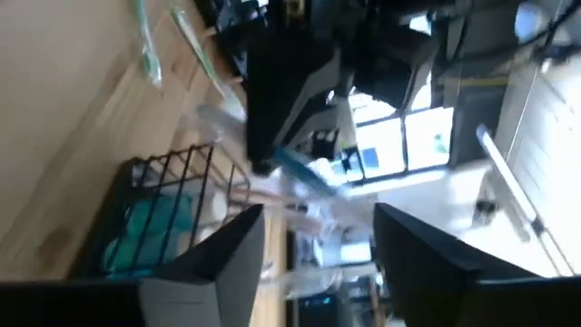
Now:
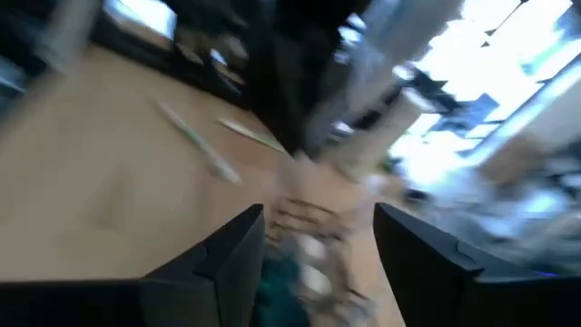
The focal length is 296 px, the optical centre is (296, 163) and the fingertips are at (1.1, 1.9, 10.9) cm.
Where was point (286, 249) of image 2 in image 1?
[191, 190]
